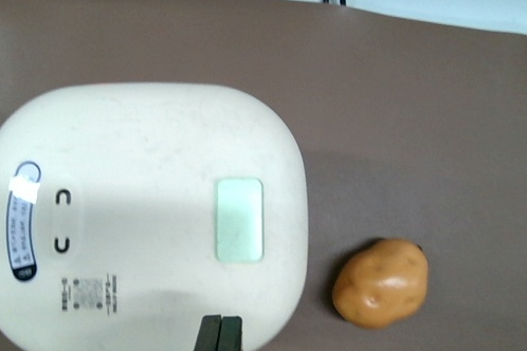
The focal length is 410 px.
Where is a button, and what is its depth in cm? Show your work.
Location: (240, 218)
Edges: (239, 178), (239, 262)
Span in the image = 262 - 178 = 84 px
True span ≈ 4.5 cm
Depth = focal length × true span / span in the image = 410 × 4.5 / 84 = 22.0 cm
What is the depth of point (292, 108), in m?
0.416
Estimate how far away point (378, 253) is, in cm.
36.4
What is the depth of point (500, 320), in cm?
39.8
